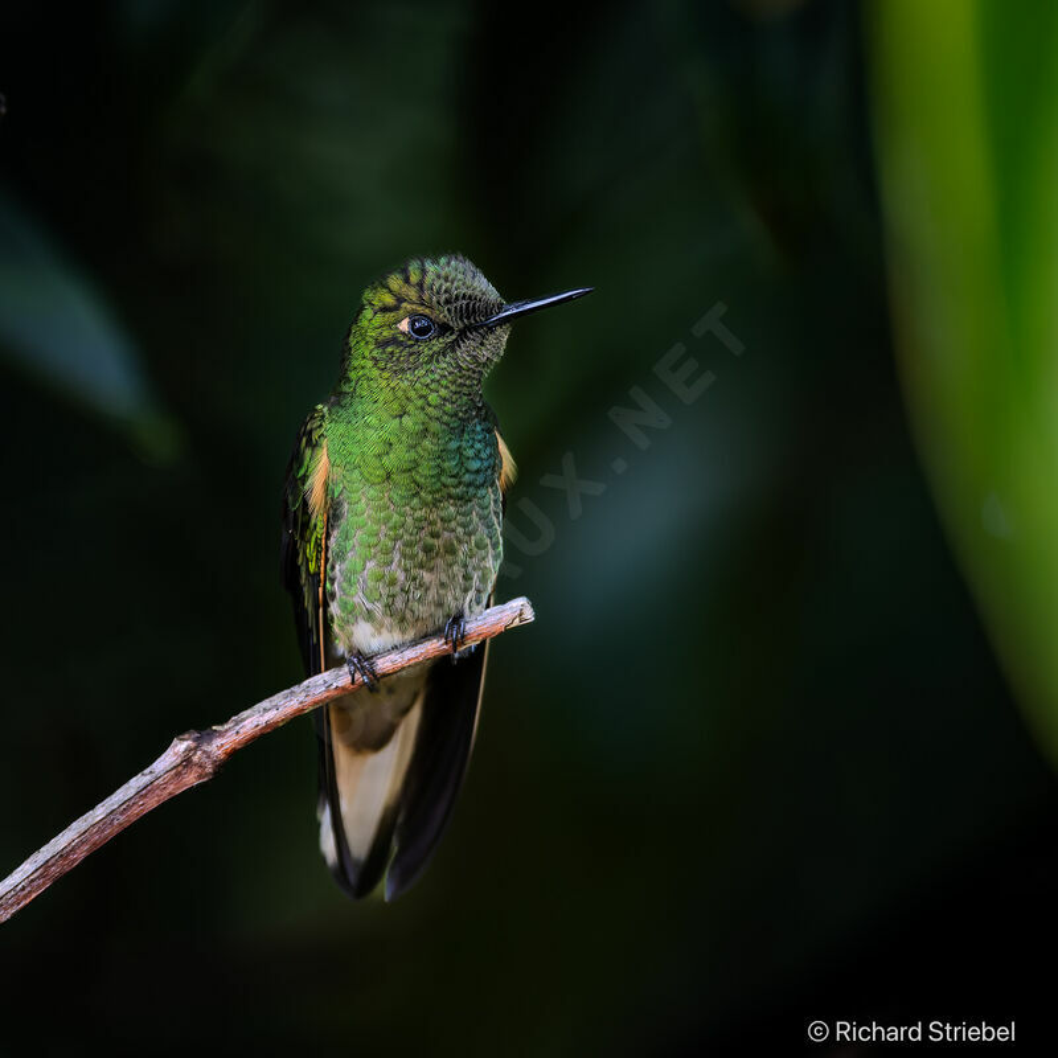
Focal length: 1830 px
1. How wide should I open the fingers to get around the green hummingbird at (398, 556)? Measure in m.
0.030 m
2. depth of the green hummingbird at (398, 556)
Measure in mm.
252 mm
